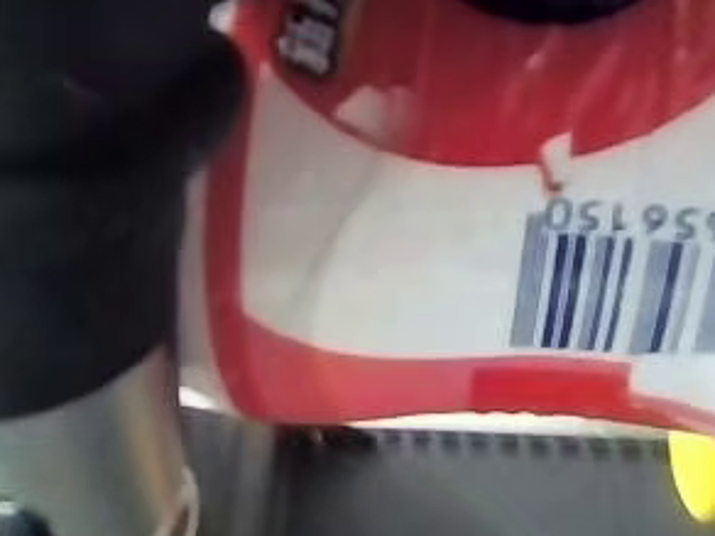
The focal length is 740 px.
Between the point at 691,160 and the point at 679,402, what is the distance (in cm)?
2.6

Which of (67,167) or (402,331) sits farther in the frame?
(402,331)

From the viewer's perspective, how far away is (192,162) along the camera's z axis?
0.064 meters

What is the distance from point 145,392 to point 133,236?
0.018 m

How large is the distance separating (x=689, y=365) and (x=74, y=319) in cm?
6.1

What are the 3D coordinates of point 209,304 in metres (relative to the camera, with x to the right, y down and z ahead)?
(-0.016, 0.004, 0.079)

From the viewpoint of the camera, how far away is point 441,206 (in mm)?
78

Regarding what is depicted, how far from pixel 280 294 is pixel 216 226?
0.010 metres

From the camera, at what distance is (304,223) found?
0.078 metres

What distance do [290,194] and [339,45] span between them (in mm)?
16

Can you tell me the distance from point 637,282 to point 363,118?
0.033 metres

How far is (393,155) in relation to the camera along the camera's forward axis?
78 mm

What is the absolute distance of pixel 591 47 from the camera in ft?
0.251

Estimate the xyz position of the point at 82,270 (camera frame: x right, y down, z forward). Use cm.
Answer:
(-2.3, 0.0, 6.0)

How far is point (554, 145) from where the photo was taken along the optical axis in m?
0.077

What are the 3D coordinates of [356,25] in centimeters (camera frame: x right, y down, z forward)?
(0.0, -2.5, 7.6)

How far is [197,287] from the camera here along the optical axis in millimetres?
78

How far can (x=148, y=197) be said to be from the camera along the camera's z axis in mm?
60

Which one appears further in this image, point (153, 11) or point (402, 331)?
point (402, 331)

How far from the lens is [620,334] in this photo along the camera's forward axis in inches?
3.14
